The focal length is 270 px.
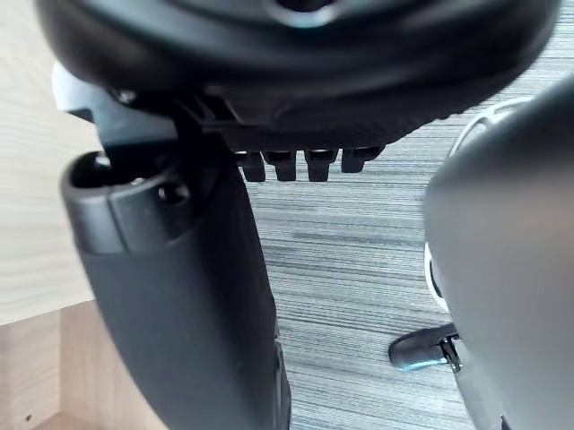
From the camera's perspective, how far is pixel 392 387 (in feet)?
1.849

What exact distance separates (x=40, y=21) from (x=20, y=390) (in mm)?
849

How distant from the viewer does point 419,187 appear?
553 mm

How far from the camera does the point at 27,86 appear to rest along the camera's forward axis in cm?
25.6

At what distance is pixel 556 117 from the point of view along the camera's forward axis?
0.089 m

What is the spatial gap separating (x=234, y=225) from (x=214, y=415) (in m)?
0.048

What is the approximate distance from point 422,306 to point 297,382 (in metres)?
0.322

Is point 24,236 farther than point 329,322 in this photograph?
No

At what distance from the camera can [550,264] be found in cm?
8.1

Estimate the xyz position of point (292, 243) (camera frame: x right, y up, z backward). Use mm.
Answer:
(-2, -56, -608)

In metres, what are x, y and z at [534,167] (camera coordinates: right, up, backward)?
(0.080, 0.017, -0.089)

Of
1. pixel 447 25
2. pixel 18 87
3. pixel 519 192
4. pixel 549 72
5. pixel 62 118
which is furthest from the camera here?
pixel 549 72

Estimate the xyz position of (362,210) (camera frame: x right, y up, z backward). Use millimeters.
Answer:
(148, 18, -576)

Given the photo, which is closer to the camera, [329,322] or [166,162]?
[166,162]

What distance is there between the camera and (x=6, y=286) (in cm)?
24.8

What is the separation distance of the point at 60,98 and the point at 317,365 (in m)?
0.655

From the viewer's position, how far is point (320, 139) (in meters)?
0.073

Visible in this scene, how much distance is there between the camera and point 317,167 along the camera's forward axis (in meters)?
0.125

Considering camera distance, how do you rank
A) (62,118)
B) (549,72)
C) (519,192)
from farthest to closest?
(549,72)
(62,118)
(519,192)

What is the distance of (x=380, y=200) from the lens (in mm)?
568

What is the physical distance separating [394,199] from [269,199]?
0.271 meters

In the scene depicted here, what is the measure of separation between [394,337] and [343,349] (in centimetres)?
11.1

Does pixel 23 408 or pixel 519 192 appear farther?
pixel 23 408
